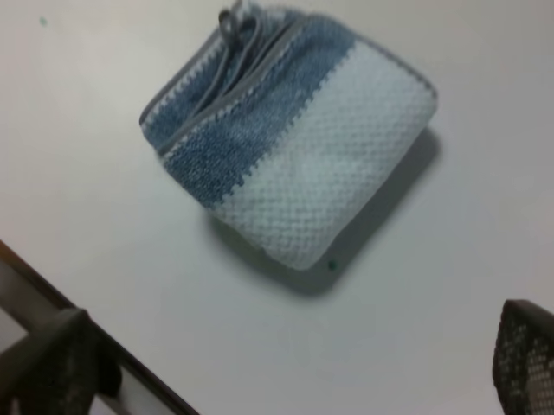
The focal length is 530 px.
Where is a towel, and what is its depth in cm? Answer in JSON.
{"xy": [290, 130], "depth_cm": 37.4}
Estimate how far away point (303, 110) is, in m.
0.38
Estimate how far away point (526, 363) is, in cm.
11.1
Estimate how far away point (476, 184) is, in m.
0.45
